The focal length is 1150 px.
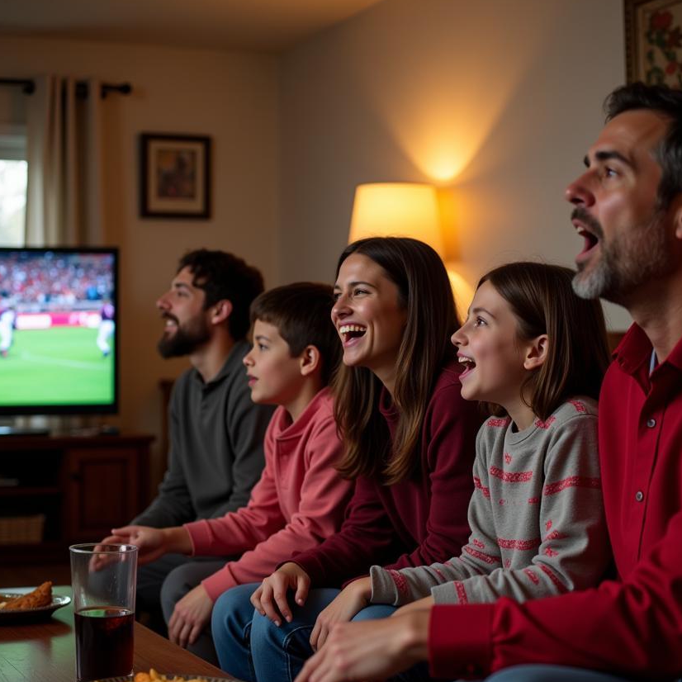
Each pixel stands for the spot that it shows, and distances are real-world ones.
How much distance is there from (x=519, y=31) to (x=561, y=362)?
9.40ft

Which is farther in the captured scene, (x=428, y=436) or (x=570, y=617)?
(x=428, y=436)

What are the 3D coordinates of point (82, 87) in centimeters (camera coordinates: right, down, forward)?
(-134, -131, 595)

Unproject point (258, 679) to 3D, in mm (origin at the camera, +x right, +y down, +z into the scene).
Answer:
(-149, 613, 2065)

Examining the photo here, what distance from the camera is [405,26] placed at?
5.16 metres

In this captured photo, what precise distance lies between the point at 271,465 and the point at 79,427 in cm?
334

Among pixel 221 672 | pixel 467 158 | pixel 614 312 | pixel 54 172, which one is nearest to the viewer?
pixel 221 672

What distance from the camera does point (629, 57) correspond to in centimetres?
376

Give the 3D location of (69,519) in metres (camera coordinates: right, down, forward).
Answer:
(-1.27, 0.83, 5.33)

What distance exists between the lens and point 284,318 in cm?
269

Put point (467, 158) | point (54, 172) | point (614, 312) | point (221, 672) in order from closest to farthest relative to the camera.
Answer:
point (221, 672)
point (614, 312)
point (467, 158)
point (54, 172)

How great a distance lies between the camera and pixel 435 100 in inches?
194

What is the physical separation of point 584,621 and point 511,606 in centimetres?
8

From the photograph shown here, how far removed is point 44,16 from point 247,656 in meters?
4.16

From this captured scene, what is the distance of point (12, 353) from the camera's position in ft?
17.6

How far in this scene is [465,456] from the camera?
204cm

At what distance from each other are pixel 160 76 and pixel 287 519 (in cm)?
396

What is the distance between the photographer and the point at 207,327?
11.4 feet

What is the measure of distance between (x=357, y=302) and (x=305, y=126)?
399 centimetres

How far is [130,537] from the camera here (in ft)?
8.40

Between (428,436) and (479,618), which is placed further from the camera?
(428,436)

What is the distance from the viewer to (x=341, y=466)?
2.29m
